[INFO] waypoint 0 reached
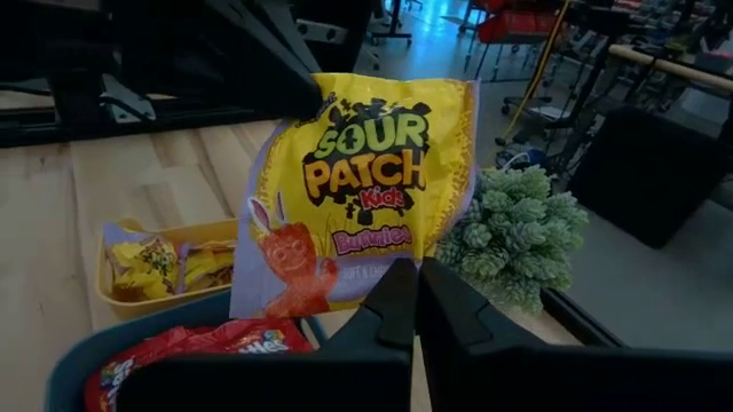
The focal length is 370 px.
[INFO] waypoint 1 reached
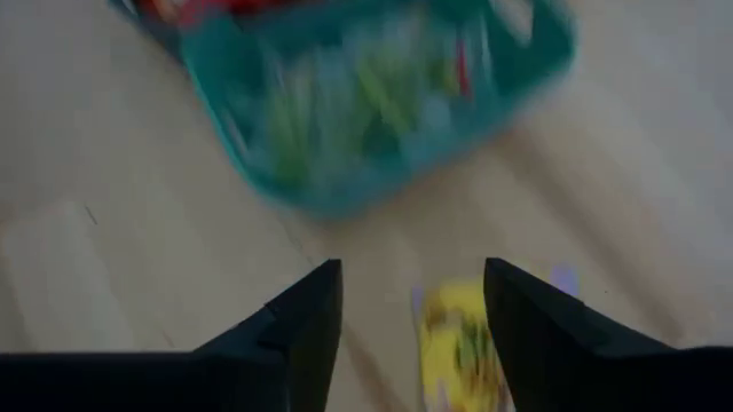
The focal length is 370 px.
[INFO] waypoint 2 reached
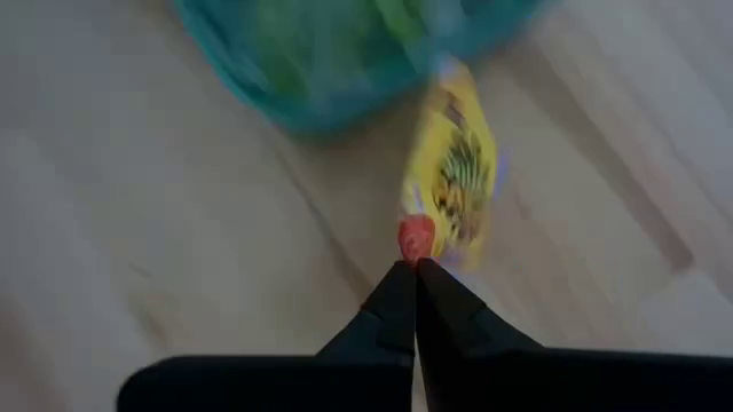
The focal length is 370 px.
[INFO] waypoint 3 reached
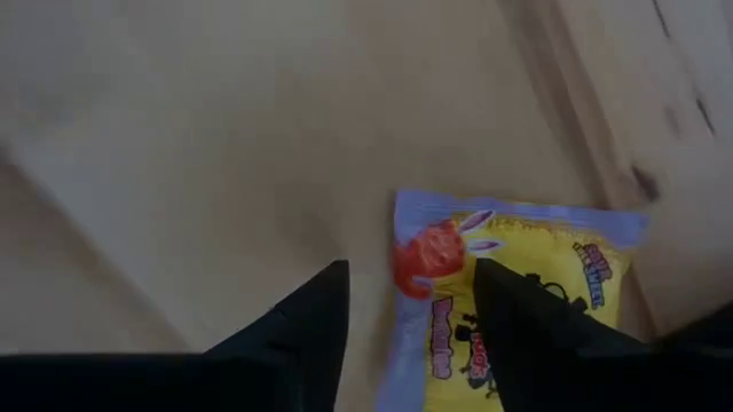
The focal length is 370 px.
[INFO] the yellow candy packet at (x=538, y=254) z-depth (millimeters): 110
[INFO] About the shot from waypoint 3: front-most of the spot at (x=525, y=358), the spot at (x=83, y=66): spot at (x=525, y=358)
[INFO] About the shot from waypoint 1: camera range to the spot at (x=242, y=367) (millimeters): 45
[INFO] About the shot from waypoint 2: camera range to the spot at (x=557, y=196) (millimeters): 174
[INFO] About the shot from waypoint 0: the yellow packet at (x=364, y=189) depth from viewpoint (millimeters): 106
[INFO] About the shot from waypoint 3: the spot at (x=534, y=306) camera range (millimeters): 73
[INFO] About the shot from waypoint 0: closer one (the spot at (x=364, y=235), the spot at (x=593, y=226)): spot at (x=364, y=235)
